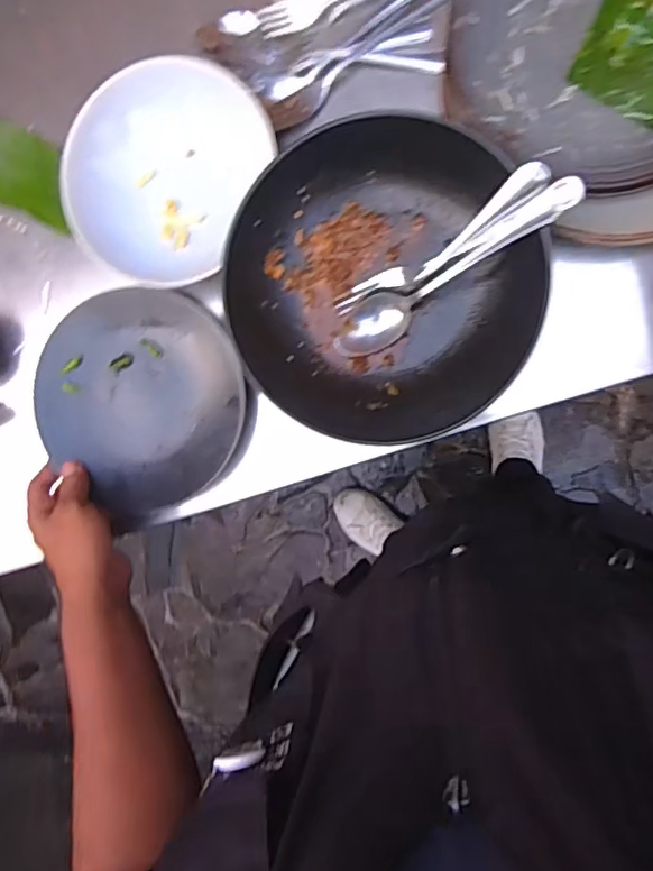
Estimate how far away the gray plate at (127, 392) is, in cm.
58.2
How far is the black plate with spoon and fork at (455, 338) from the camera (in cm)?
49.5
